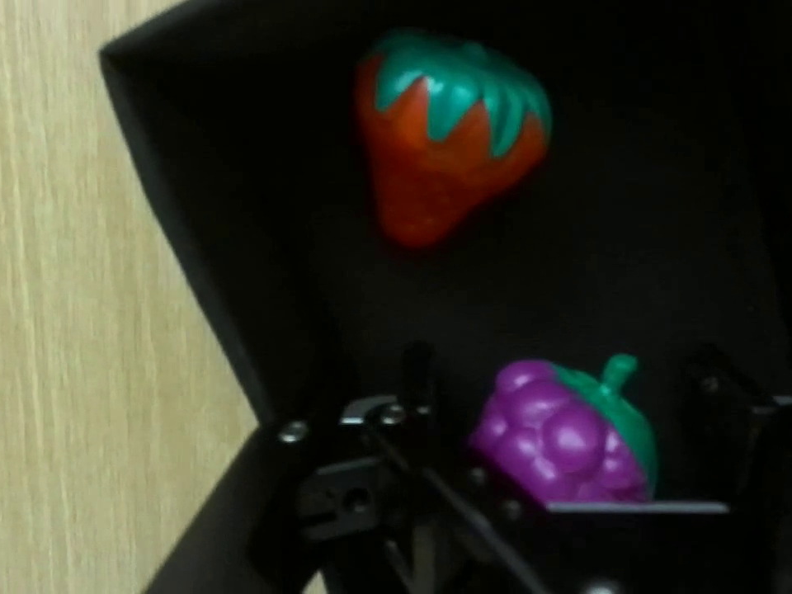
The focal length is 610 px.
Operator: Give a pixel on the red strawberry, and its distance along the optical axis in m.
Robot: <445, 148>, 0.118 m
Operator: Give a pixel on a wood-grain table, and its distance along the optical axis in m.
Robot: <50, 330>, 0.180 m
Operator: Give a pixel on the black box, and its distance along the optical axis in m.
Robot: <214, 223>, 0.124 m
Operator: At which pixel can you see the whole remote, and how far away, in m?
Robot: This photo doesn't show any whole remote.
